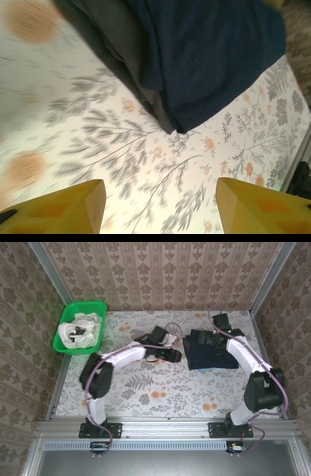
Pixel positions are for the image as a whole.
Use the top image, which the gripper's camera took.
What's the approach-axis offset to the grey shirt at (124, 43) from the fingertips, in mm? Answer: 134
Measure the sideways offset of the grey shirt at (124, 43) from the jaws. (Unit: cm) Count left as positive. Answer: 3.6
